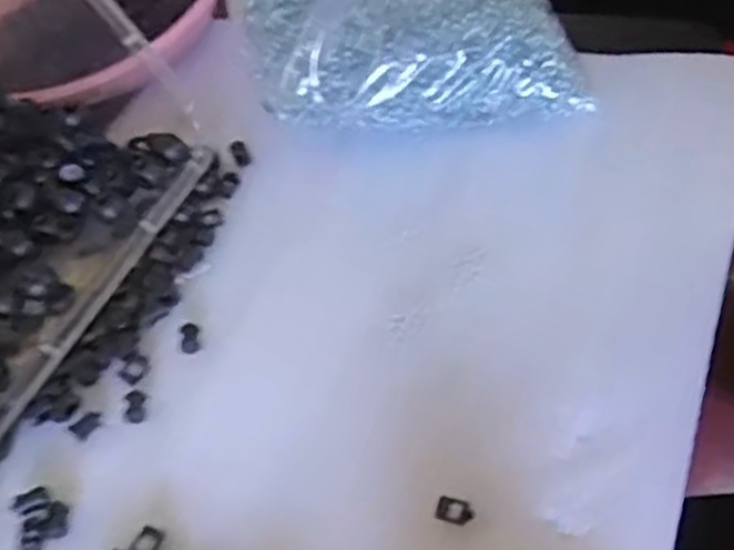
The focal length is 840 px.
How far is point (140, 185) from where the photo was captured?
1.513 feet

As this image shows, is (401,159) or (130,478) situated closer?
(130,478)

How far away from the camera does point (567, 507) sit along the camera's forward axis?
1.049 feet

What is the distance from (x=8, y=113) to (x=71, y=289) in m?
0.118

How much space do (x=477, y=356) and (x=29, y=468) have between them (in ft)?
0.655

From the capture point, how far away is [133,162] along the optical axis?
467mm

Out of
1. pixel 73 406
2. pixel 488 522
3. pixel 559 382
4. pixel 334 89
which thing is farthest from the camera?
pixel 334 89

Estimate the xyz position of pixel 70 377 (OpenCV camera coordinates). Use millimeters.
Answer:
(-133, 48, 417)

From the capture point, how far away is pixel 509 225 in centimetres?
41.0

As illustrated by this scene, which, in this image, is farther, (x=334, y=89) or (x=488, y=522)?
(x=334, y=89)

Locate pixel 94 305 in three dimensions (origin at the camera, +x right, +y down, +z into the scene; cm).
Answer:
(-12.7, 1.5, 43.5)

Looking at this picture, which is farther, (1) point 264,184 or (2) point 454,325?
(1) point 264,184

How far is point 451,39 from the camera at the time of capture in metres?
0.438

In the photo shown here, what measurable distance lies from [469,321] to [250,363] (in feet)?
0.330

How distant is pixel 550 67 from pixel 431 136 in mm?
74

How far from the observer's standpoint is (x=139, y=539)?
13.98 inches

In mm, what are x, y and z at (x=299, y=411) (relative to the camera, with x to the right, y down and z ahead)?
(-27, 58, 364)

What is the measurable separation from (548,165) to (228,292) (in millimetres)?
171

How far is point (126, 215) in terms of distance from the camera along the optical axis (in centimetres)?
46.5

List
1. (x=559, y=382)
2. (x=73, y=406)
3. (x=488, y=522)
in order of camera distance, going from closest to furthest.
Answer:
(x=488, y=522) → (x=559, y=382) → (x=73, y=406)

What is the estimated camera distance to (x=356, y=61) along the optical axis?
45.2 centimetres

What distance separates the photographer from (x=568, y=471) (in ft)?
1.075

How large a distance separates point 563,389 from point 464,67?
18.6 cm
